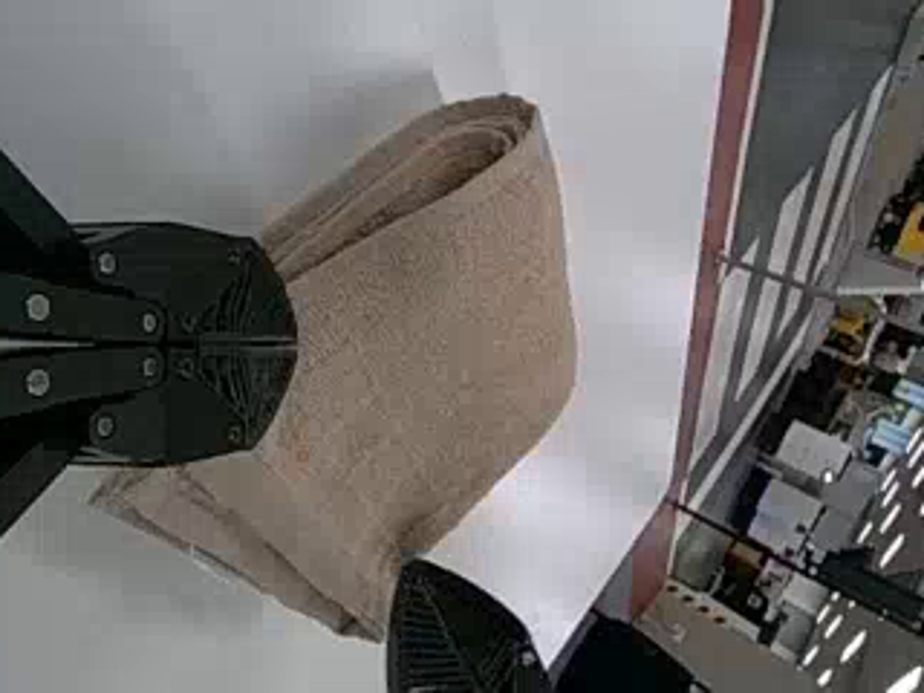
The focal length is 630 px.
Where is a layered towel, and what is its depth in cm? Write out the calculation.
Location: (417, 252)
Opposite edges: (245, 579), (540, 124)
Apparent span = √((540 - 245)² + (579 - 124)²) = 542 px
Actual span ≈ 21.1 cm
Depth = focal length · actual span / apparent span = 630 · 21.1 / 542 = 24.5 cm
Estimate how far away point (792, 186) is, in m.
4.086
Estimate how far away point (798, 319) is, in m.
6.465
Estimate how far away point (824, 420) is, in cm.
823.6
